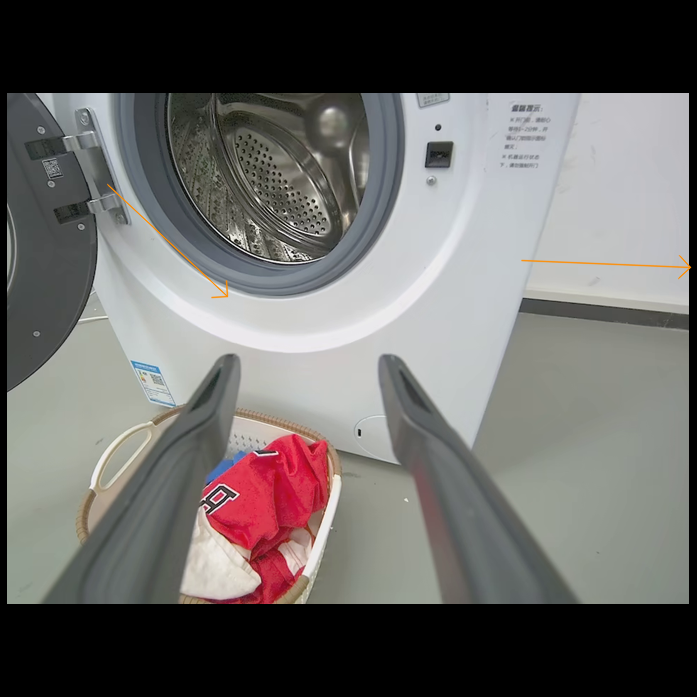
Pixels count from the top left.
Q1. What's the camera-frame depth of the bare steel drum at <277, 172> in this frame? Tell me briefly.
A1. It's about 28.3 inches away.

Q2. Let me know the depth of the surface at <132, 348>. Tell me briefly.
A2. 23.1 inches or so.

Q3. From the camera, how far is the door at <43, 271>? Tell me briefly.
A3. Around 14.9 inches.

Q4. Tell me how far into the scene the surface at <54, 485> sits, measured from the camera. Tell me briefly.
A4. Maybe 22.2 inches.

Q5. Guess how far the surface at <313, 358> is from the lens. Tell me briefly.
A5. I'd estimate 19.0 inches.

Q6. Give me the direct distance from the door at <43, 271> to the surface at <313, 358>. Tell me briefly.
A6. Estimated: 14.0 inches.

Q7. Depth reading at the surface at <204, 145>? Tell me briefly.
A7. 25.4 inches from the camera.

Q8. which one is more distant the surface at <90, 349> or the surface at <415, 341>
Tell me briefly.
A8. The surface at <90, 349> is farther.

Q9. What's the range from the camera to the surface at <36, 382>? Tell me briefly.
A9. It's about 30.7 inches away.

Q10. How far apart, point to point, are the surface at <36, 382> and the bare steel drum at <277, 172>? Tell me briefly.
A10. About 30.8 inches apart.

